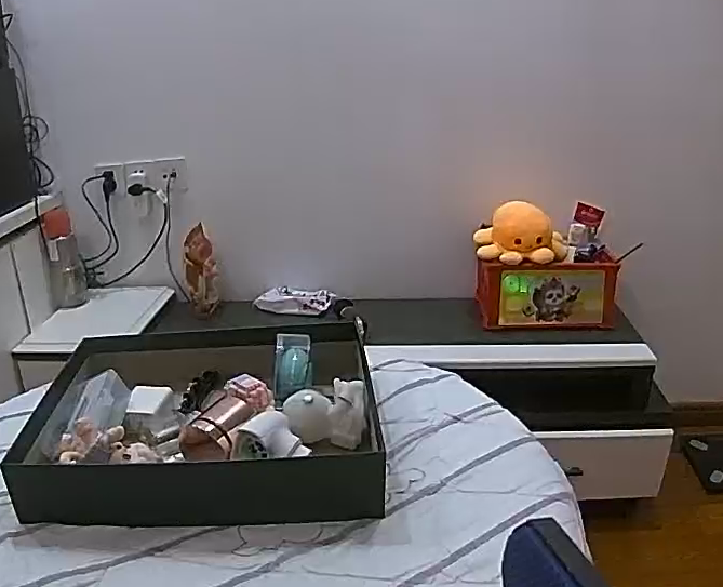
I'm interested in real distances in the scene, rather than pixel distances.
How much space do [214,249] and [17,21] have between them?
0.832 metres

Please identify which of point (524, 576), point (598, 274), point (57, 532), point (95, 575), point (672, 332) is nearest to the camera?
point (524, 576)

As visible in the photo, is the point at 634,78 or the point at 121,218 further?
the point at 121,218

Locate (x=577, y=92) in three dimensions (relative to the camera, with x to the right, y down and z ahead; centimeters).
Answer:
(55.1, -49.3, 154.7)

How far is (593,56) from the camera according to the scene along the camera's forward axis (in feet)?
4.976

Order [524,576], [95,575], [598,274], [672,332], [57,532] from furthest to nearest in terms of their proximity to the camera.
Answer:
[672,332]
[598,274]
[57,532]
[95,575]
[524,576]

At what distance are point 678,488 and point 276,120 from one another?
138.0 centimetres

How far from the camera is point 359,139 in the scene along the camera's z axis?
160.9 centimetres

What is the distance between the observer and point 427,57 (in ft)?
5.041

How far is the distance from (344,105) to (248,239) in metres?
0.426

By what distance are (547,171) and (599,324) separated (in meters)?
0.397

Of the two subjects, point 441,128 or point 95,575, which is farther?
point 441,128

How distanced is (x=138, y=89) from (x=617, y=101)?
1208mm

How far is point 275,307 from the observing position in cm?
165.9

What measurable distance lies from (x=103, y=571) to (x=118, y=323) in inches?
47.87

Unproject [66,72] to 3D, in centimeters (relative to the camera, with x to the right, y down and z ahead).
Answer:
(-74.6, -59.4, 155.8)

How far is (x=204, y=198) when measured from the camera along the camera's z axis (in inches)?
65.65

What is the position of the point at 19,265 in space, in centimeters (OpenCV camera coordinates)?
(-82.2, -7.7, 146.8)

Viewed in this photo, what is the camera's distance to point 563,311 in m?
1.504

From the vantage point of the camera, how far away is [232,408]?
0.519 meters

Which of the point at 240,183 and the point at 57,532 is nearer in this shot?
the point at 57,532

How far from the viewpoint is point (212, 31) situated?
1523 millimetres

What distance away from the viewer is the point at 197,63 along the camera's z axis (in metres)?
1.552
